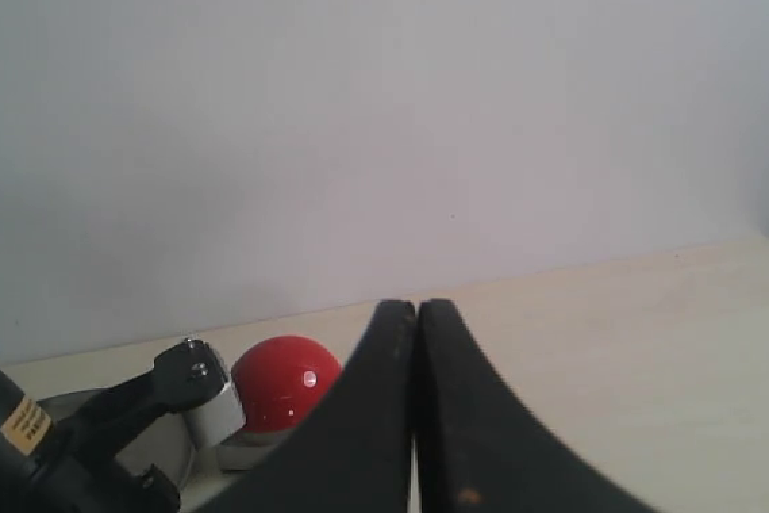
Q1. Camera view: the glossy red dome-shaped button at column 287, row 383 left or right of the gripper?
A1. left

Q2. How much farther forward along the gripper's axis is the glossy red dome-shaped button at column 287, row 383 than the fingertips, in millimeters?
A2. 289

